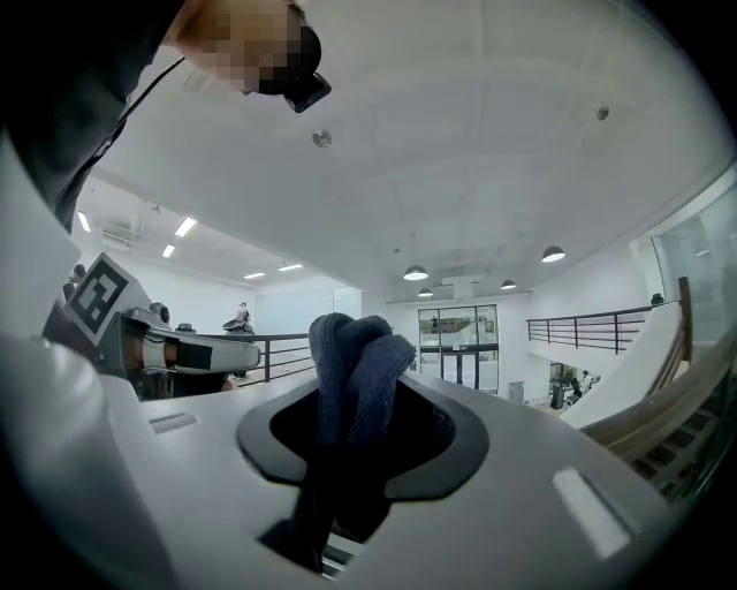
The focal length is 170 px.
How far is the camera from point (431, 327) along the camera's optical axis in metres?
6.966

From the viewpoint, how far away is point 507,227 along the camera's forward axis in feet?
10.649

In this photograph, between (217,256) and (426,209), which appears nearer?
(426,209)

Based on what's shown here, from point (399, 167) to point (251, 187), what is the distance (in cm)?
204.8

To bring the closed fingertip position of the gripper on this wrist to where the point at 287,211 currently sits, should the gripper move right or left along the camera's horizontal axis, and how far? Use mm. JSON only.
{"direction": "left", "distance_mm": 1093}

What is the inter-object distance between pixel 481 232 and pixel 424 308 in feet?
13.665

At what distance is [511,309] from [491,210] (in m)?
4.756

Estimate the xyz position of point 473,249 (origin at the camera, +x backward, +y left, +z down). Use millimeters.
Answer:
(-4293, -2922, -1181)

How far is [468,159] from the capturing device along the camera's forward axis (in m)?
1.961

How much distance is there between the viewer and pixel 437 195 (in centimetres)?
277.6

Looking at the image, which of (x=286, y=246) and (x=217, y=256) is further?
(x=217, y=256)

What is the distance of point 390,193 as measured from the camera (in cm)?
281.5

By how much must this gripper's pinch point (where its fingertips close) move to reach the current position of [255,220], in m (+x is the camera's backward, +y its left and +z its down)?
(-1.605, 1.282, -0.875)

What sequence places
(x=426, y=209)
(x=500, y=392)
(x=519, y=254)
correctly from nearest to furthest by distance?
(x=426, y=209), (x=519, y=254), (x=500, y=392)

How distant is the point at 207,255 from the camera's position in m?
4.413

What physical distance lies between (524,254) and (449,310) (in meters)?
3.596

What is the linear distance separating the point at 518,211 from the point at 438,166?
211.4 cm

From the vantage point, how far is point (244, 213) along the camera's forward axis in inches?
62.31

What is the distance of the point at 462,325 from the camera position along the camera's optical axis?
260.23 inches

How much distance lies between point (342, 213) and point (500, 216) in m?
3.340

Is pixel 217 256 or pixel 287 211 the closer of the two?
pixel 287 211

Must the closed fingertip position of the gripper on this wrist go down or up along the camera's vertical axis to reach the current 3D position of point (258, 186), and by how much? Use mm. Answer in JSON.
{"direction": "up", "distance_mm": 1321}

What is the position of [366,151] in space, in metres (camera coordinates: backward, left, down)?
(-2.017, 0.012, -1.941)

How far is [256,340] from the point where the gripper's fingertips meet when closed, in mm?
2129

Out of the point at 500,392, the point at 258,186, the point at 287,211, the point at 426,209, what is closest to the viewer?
the point at 258,186

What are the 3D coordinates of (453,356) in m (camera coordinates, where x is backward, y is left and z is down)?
(-6.520, -3.520, 2.650)

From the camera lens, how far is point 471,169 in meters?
2.127
